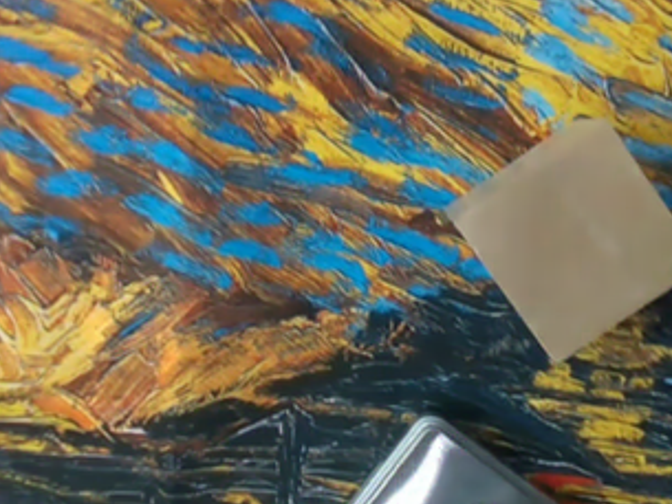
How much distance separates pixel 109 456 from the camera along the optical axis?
1.282ft

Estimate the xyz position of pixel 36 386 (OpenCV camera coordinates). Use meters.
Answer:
(-0.114, 0.051, 0.389)

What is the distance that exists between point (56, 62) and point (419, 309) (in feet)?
0.535

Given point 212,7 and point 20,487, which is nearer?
point 212,7

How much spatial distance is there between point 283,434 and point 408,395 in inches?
2.01

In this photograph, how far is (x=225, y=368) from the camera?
0.383 m

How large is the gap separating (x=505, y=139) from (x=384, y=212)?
53 millimetres

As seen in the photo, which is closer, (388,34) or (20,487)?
(388,34)

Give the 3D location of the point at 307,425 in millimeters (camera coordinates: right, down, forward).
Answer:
(-11, 68, 387)

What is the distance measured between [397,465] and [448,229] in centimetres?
9.1

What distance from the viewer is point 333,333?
1.256ft

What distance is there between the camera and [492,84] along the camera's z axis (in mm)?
370

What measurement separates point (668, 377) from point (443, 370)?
0.286ft

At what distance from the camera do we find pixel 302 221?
0.378 meters

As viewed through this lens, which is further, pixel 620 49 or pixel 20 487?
pixel 20 487

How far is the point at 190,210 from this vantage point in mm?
374

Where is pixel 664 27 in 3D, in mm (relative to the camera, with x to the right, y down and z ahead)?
(122, -84, 364)

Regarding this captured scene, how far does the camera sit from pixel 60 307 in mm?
385

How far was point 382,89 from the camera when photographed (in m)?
0.371

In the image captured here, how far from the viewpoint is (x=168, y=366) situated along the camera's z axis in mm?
383

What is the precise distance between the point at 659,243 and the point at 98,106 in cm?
20.8
